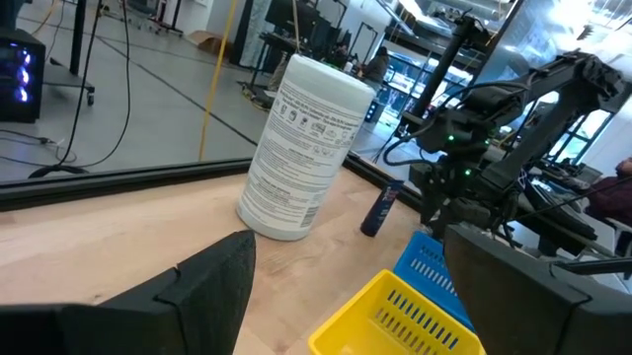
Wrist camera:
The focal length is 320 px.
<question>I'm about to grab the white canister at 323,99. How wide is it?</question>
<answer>9.8 cm.</answer>
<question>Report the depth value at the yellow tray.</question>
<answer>32.9 cm.</answer>
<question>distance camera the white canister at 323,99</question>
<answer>33.3 cm.</answer>
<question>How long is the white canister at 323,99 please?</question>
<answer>21.1 cm.</answer>
